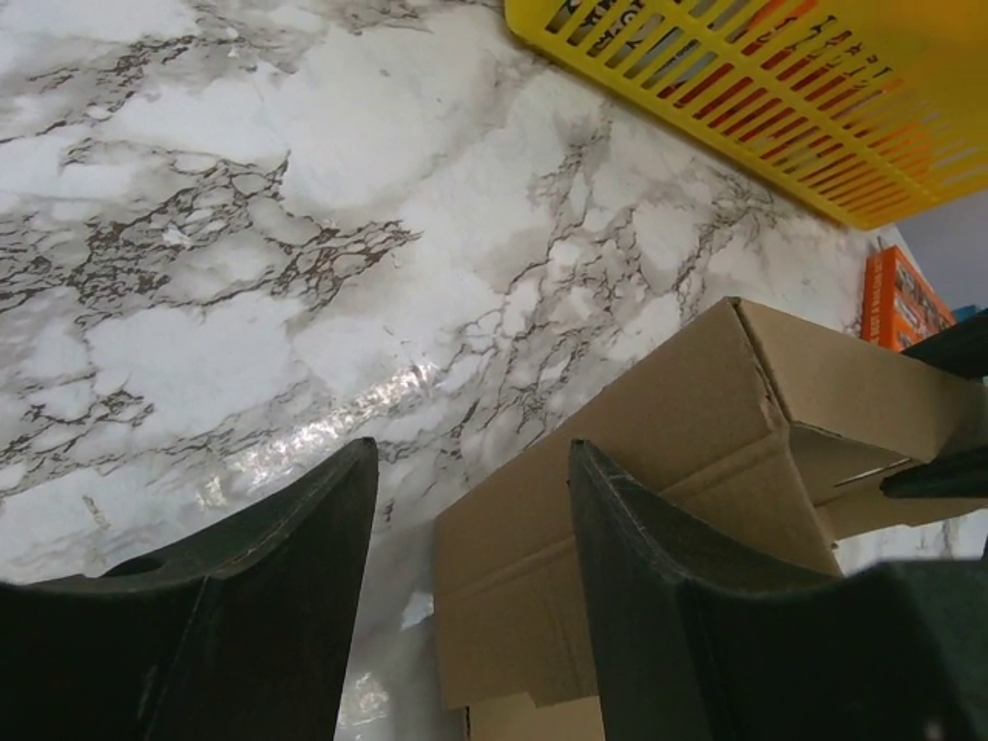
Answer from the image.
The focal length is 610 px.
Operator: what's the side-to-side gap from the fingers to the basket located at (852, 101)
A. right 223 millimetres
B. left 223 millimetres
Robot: A. right 223 millimetres
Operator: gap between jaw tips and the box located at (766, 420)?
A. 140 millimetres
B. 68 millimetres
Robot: B. 68 millimetres
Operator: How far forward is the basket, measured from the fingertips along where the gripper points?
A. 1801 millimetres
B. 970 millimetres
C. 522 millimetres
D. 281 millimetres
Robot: D. 281 millimetres
